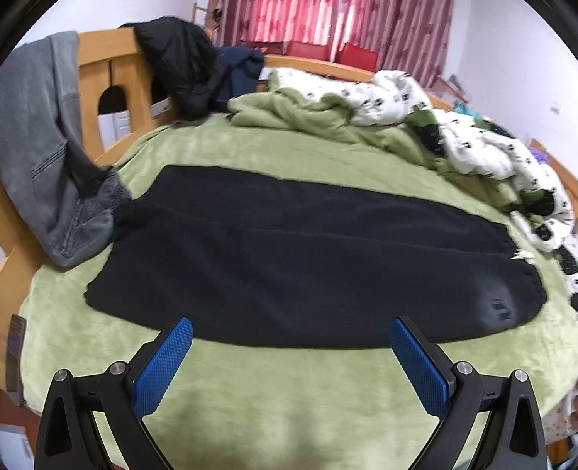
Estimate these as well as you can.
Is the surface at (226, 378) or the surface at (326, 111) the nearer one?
the surface at (226, 378)
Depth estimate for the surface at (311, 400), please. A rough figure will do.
21 centimetres
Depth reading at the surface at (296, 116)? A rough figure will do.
73 centimetres
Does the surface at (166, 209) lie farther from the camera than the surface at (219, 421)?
yes
